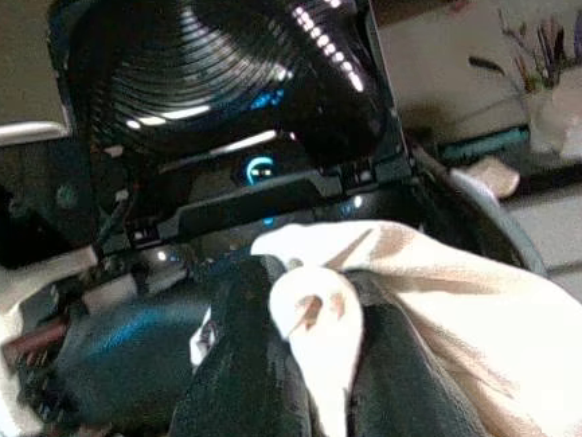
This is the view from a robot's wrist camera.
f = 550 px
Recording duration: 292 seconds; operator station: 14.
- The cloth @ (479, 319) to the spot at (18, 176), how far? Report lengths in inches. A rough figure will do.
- 5 inches
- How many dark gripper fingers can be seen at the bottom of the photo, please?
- Two gripper fingers.
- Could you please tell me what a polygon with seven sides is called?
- A polygon with seven sides is called a heptagon.
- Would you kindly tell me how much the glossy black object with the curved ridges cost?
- I'm sorry, but the photo can't show how much that object cost.
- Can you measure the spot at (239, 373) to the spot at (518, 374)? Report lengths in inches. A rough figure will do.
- 2 inches
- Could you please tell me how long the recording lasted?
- 292 seconds.
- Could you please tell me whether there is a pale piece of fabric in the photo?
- Yes, there is a pale piece of fabric in the photo.
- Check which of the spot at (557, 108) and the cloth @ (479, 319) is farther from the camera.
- the spot at (557, 108)
